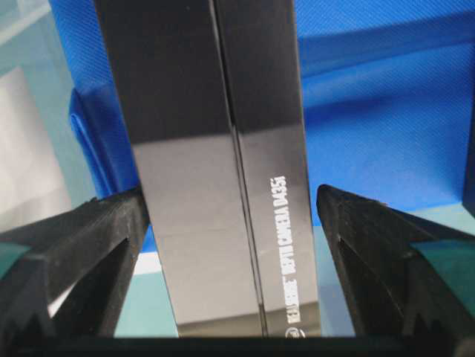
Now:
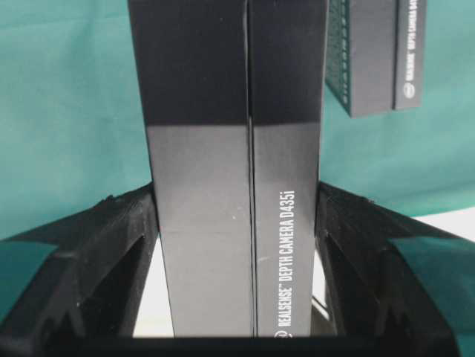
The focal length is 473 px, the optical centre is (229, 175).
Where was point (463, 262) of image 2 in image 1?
on the gripper
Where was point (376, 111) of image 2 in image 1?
out of view
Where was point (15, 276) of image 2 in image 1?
on the gripper
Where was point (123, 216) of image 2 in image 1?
on the gripper
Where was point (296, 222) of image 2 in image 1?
moved
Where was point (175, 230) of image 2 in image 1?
moved
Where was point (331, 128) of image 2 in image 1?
out of view
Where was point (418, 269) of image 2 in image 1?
on the gripper
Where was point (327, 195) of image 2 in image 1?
on the gripper
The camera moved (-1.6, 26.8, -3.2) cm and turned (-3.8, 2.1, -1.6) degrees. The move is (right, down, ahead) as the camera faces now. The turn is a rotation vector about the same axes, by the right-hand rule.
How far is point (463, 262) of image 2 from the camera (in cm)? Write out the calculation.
In image 1: it moves with the camera, so can't triangulate
Estimated depth ≈ 9.4 cm
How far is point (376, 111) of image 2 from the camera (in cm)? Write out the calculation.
In image 1: out of view, so can't triangulate
Estimated depth ≈ 35.9 cm
